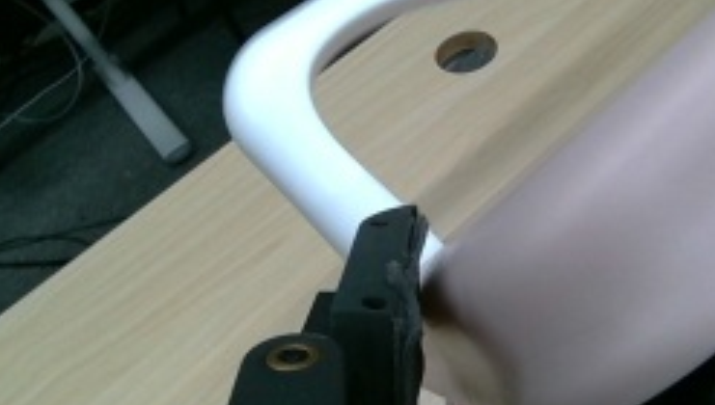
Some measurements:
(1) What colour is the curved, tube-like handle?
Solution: The curved handle is white.
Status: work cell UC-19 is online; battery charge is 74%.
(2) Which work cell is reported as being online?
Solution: Work cell UC-19
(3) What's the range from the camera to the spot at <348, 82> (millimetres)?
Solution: 519 mm
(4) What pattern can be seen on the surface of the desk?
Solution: The desk surface shows a streaked wood grain pattern.
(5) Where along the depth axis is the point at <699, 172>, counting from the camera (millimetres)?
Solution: 73 mm
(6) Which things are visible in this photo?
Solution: Gripper finger, curved handle, smooth-sided object, desk, cables, floor
